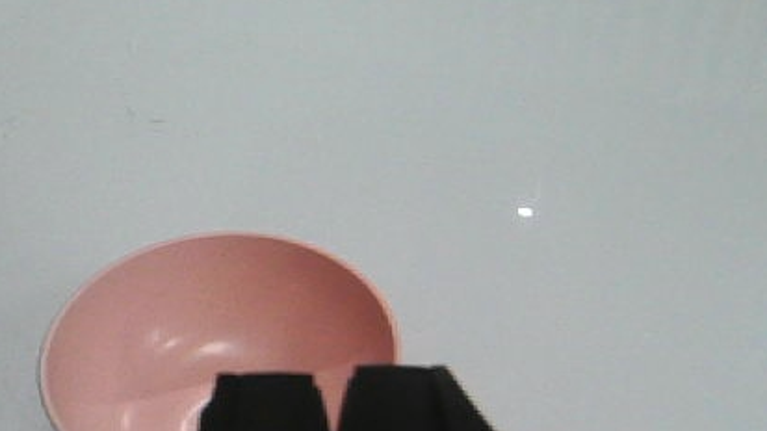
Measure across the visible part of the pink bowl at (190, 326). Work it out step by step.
Real size ≈ 13.4 cm
Edge pixels: (46, 413), (372, 287)
Size in pixels = √((372 - 46)² + (413 - 287)²) = 350 px
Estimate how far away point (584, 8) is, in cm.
72.9
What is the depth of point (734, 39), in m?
0.687
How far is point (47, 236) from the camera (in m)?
0.484
